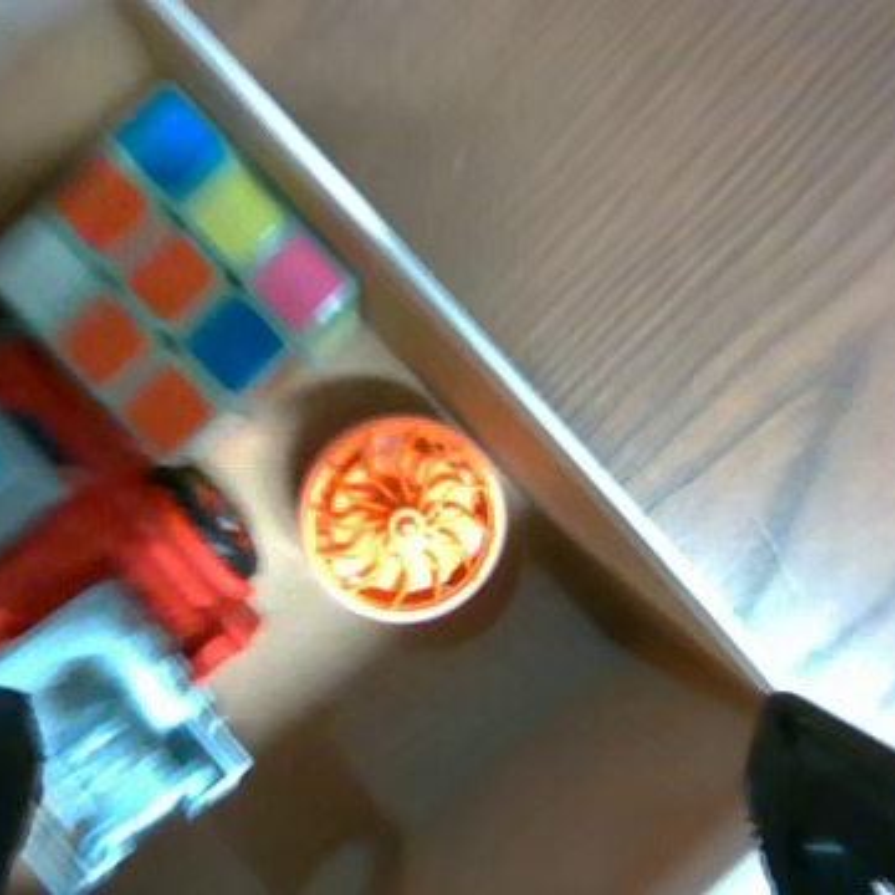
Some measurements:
In a top-bottom mirrored copy of this photo, which side shows the red toy car, left or right?
left

To get the red toy car closer to the gripper, should someone slide it left or right in the camera image?
right

